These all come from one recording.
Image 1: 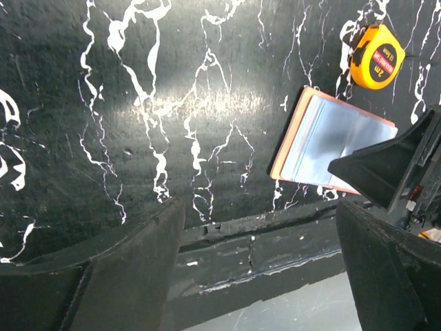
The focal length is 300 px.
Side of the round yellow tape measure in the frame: right.
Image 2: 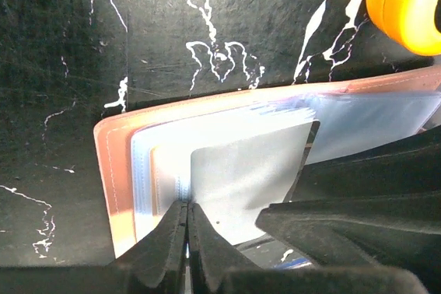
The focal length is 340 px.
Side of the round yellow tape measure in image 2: right.
